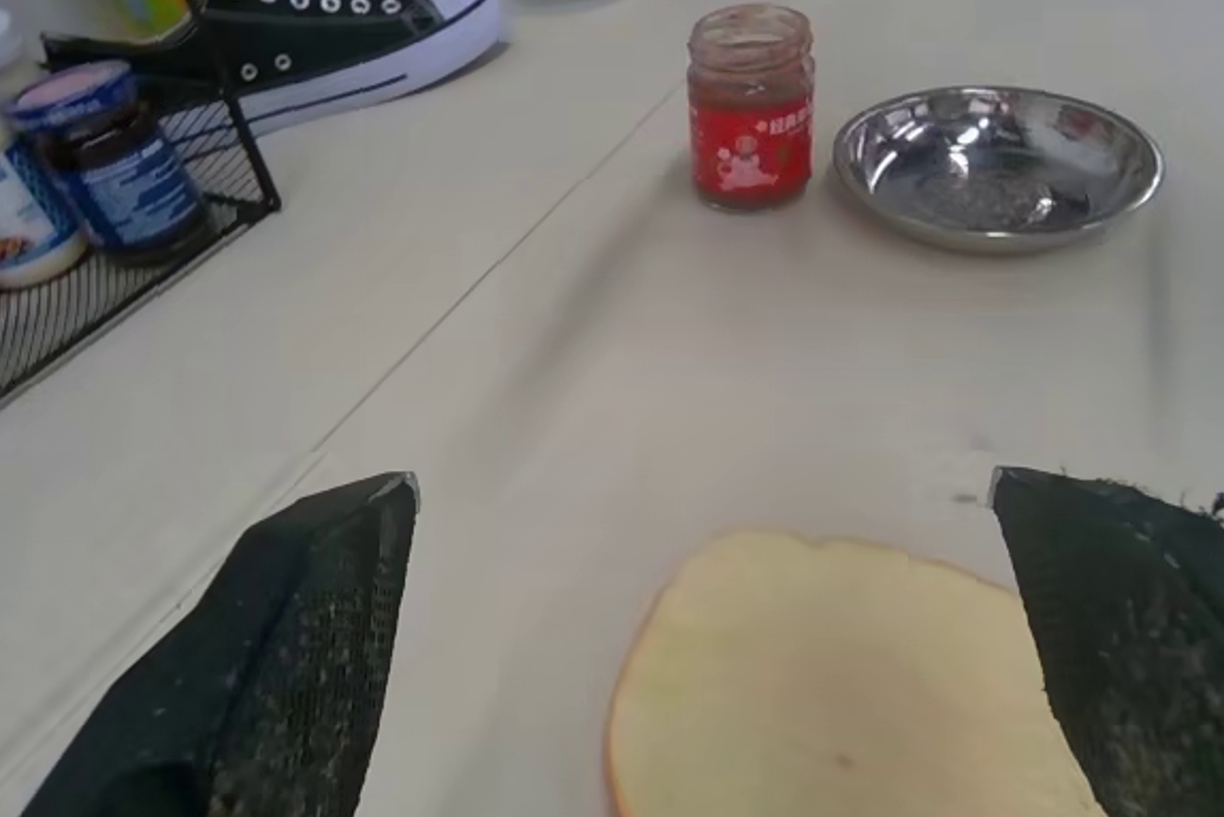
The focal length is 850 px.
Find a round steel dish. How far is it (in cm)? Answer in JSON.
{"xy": [999, 163], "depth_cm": 40.1}
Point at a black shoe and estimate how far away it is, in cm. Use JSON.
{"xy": [359, 26], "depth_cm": 52.4}
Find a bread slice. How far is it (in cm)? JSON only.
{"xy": [894, 728], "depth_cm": 20.8}
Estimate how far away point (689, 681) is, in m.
0.22
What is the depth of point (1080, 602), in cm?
8.2
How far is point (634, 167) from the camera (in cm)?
45.3
